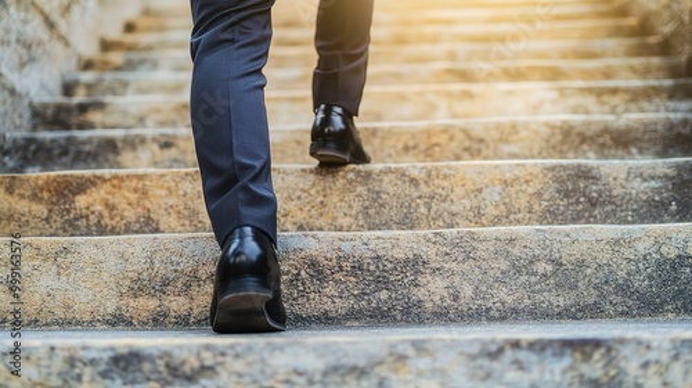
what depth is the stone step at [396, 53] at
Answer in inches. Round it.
121 in.
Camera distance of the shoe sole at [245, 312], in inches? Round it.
55 in.
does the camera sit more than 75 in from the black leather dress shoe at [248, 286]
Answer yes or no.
No.
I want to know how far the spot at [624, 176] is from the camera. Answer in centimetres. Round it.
189 cm.
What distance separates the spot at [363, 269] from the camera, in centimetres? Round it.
162 cm.
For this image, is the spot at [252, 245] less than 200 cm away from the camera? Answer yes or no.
Yes.
